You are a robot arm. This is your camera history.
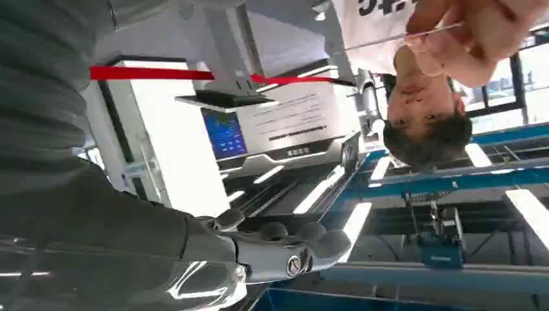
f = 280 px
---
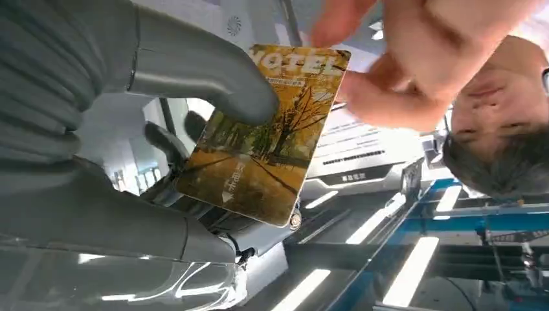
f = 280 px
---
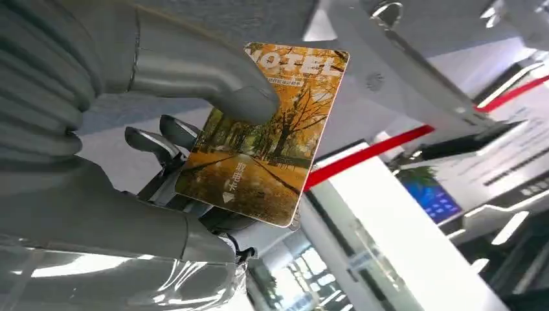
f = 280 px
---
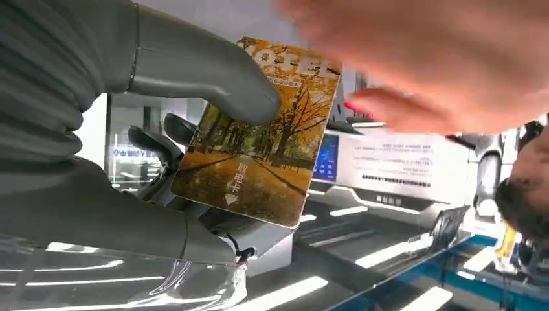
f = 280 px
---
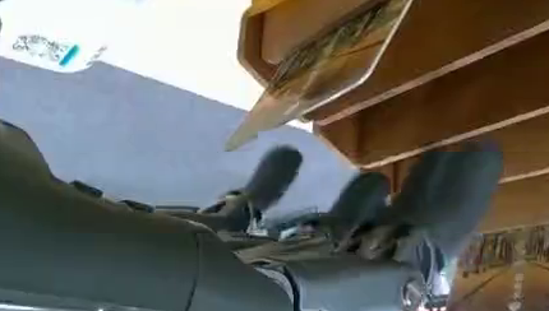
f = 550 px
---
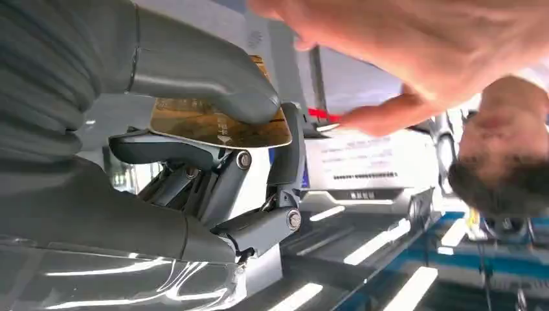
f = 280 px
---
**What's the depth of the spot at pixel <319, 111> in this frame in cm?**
182

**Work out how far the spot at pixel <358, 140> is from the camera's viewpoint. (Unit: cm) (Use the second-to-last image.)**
20

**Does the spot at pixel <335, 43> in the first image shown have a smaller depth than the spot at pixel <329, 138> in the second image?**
Yes.

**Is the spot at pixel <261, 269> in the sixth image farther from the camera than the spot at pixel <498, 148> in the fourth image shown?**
Yes.

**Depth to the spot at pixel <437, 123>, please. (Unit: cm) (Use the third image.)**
117

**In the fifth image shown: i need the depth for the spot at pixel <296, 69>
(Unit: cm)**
15

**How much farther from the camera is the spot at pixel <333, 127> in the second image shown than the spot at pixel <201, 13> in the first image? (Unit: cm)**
668

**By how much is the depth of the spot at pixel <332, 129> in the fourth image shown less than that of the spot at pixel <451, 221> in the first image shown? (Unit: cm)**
70

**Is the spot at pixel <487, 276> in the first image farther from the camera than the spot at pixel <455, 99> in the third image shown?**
Yes.

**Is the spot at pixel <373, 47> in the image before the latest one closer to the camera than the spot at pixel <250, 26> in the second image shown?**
Yes.

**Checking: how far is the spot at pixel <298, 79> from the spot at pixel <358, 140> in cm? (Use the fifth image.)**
6

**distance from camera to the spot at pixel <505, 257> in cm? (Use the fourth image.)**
146

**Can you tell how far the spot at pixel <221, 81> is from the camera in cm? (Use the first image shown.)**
137

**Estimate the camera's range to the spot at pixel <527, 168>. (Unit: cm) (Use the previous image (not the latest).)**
16

